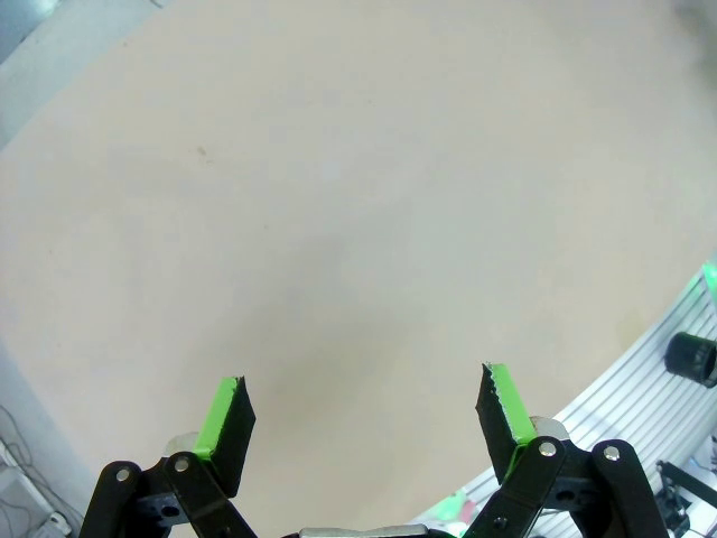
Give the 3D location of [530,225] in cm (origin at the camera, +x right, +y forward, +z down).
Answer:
(17.2, 38.0, -4.9)

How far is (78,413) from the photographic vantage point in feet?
1.15

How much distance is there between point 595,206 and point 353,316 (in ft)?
0.94

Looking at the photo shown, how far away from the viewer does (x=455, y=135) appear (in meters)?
0.37

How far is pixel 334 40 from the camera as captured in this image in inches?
13.68

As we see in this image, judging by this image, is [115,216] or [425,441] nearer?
[115,216]

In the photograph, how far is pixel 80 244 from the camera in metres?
0.34

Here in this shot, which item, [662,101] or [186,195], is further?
[662,101]

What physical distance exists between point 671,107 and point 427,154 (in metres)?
0.37

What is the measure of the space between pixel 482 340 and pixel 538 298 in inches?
2.89

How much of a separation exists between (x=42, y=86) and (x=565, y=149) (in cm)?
57.9

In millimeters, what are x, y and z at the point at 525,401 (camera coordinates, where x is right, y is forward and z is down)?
(179, 395, 135)

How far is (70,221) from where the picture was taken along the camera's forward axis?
33.5cm

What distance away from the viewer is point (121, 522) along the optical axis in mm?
70

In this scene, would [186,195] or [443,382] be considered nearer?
[186,195]

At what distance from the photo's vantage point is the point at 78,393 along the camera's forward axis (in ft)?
1.15

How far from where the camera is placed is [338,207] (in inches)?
14.22

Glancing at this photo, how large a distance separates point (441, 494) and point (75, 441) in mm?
416

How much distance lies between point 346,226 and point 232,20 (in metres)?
0.24

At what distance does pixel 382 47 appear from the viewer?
0.35 metres

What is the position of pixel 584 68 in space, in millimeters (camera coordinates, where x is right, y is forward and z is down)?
(259, 373, -236)
